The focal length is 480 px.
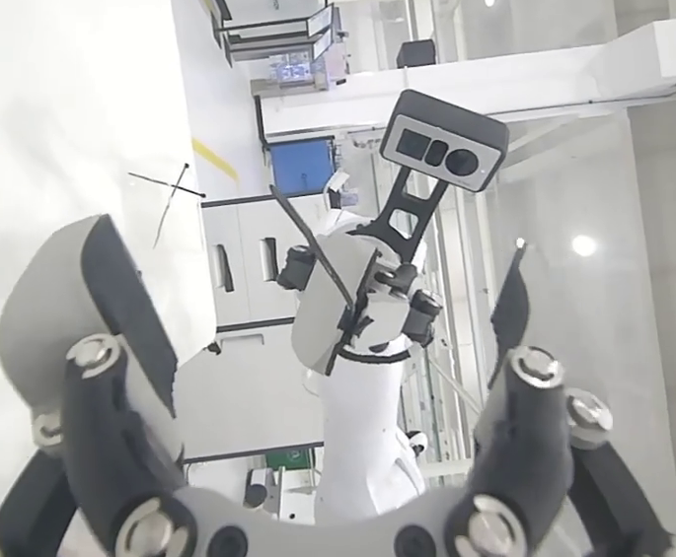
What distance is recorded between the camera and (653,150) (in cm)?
308.7

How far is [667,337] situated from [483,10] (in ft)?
11.144

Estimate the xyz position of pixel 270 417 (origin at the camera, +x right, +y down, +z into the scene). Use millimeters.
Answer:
(-162, 327, 1109)

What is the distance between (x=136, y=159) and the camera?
45.9 cm

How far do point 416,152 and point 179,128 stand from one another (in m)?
0.478

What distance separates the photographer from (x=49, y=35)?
0.311m

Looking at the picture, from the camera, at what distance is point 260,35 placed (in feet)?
12.605

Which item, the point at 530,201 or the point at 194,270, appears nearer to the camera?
the point at 194,270

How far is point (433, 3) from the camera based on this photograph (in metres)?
4.597

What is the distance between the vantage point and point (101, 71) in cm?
39.0

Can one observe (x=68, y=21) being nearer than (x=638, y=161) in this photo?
Yes

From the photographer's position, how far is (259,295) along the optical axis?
1.111 meters

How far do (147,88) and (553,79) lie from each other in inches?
125.52

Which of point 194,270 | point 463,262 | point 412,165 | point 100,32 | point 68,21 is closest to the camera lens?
point 412,165

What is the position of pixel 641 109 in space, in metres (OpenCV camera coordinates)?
(2.129, -1.189, 3.123)

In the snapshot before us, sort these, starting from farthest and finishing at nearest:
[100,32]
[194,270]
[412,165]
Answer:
[194,270]
[100,32]
[412,165]

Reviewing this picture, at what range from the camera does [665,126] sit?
2993 mm

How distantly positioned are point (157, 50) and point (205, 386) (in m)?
0.777

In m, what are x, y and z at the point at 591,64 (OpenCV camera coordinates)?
(1.701, -1.439, 2.944)

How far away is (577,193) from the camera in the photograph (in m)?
3.778

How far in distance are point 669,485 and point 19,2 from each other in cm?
422.7

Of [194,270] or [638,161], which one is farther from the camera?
[638,161]

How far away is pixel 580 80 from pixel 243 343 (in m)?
3.023
